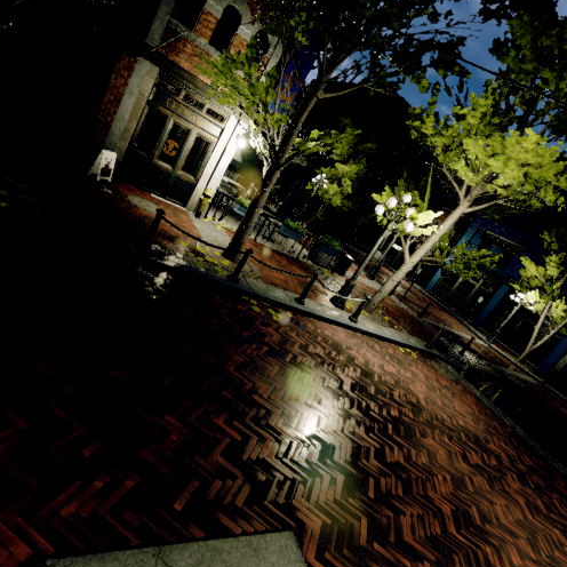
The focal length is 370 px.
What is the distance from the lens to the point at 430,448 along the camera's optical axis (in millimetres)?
6411

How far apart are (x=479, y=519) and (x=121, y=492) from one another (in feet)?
16.5

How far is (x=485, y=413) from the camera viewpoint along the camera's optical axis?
9923 mm

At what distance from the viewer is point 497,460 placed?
7.57 meters

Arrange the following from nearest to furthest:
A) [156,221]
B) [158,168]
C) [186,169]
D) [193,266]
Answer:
[156,221]
[193,266]
[158,168]
[186,169]

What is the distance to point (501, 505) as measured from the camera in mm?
5994

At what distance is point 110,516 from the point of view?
2.69 m

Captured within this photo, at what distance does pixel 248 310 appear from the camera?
747 cm

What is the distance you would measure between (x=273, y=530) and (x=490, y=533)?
12.1 ft

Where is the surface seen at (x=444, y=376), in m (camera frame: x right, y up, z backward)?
(4.71, -2.74, -10.93)

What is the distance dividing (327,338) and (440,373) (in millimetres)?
4714

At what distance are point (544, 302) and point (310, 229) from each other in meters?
15.7

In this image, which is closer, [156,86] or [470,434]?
[470,434]

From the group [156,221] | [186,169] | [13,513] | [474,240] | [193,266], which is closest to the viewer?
[13,513]

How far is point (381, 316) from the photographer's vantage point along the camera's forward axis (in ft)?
42.3

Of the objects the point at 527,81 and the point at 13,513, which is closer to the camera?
the point at 13,513

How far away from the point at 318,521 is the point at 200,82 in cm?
1021

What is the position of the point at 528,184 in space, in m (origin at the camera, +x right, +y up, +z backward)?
(6.09, 2.47, -9.26)

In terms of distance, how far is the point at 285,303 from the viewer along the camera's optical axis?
28.1 feet

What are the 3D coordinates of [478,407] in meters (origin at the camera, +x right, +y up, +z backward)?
(5.24, -3.34, -10.05)

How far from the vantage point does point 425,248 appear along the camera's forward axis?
1137 centimetres

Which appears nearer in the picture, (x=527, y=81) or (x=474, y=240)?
(x=527, y=81)

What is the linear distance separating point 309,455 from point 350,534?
0.94 m
